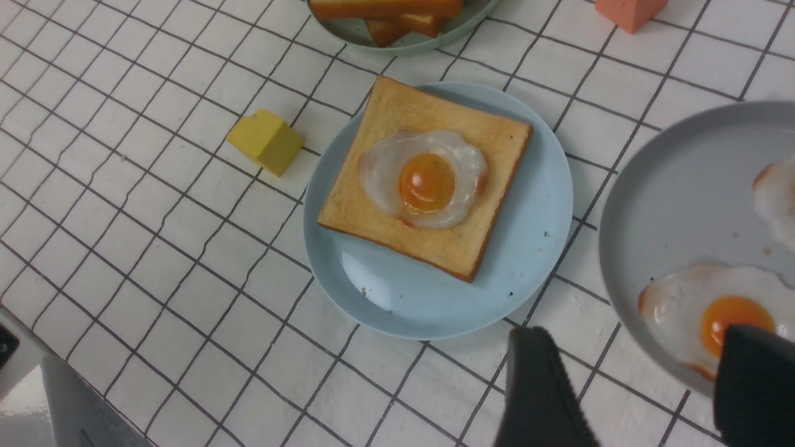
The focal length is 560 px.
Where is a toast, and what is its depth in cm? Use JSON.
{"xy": [404, 109], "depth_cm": 40.7}
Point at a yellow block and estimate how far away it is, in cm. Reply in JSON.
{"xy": [263, 137], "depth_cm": 43.1}
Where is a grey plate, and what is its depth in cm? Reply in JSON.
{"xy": [677, 207], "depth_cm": 35.5}
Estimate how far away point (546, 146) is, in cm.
38.3
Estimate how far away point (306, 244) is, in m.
0.404
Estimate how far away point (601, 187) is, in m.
0.375
